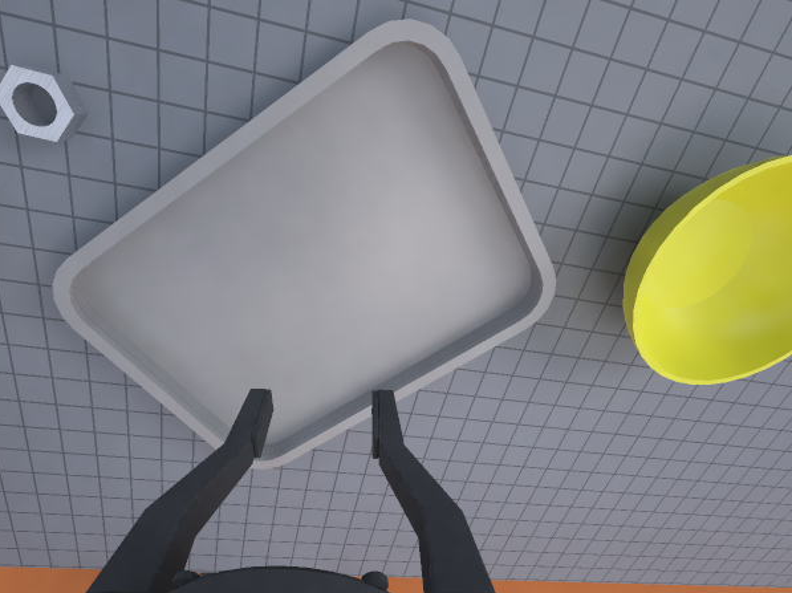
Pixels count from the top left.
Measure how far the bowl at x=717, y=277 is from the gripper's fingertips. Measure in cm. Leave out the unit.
25.9
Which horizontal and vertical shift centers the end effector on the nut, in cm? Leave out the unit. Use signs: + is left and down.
12.9, -8.6
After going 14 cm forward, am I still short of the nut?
no
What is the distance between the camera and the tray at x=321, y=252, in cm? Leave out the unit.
23.1
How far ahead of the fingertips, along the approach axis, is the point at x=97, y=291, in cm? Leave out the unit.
8.7
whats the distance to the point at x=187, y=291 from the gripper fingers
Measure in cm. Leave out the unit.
12.2
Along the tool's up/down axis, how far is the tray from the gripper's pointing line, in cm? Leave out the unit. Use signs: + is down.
-1.6
